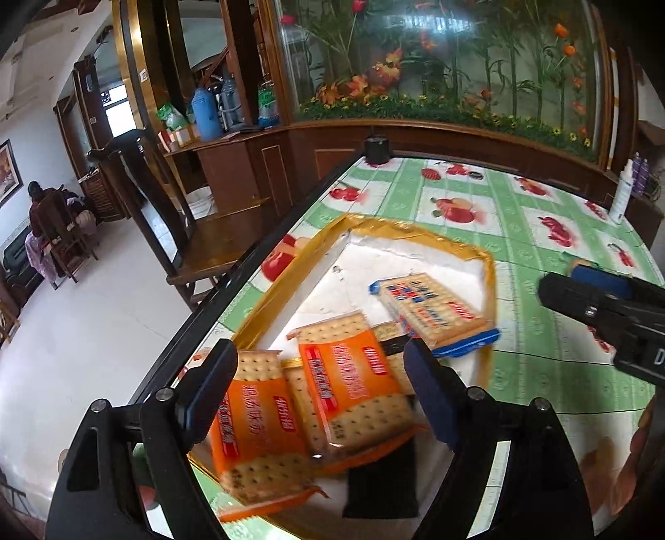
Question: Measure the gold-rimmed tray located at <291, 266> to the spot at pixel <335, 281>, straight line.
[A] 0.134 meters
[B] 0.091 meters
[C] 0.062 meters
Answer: C

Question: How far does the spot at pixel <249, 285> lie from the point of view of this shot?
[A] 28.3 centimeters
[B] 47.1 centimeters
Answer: A

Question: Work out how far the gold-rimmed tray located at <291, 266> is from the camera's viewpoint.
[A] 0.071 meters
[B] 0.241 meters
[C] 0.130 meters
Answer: B

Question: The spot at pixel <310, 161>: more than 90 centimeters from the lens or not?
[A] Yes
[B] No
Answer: A

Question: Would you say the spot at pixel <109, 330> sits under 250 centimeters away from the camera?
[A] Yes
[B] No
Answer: A

